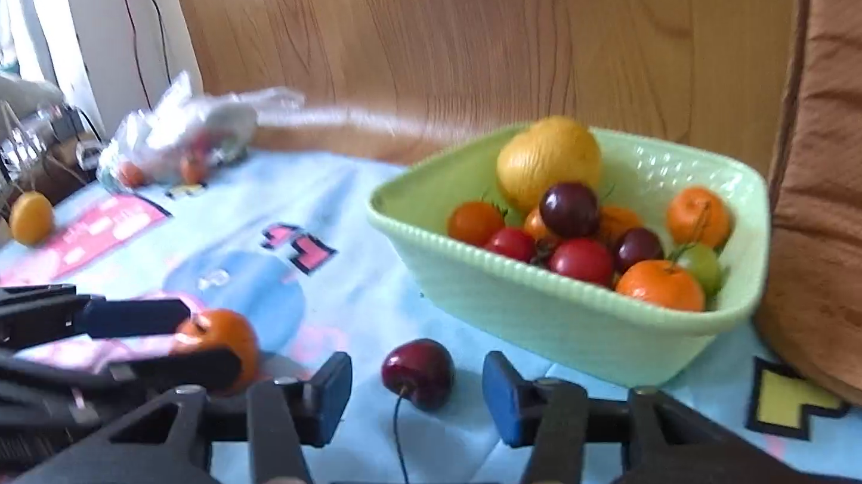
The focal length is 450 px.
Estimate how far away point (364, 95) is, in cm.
43.6
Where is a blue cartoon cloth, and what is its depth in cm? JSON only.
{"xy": [283, 291], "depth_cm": 24.5}
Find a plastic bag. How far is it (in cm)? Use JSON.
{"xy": [187, 136], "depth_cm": 43.0}
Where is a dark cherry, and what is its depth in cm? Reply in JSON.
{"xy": [417, 372], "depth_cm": 14.8}
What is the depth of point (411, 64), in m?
0.376
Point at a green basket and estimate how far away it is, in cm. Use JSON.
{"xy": [575, 315], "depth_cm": 14.1}
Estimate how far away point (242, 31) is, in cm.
49.8
